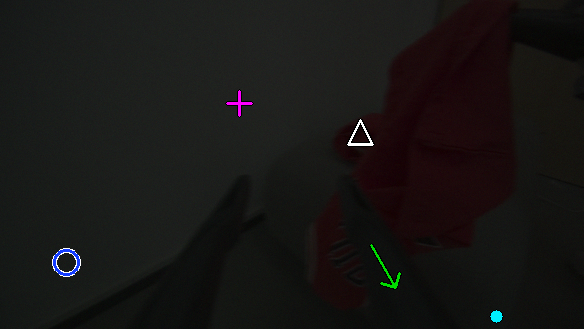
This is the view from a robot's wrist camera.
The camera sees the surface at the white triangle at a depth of 48.3 centimeters.
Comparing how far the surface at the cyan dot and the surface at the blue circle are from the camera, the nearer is the surface at the cyan dot.
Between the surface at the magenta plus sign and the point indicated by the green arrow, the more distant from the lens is the surface at the magenta plus sign.
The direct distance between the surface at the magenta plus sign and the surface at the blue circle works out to 55.9 centimeters.
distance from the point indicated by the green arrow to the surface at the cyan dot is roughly 41.3 centimeters
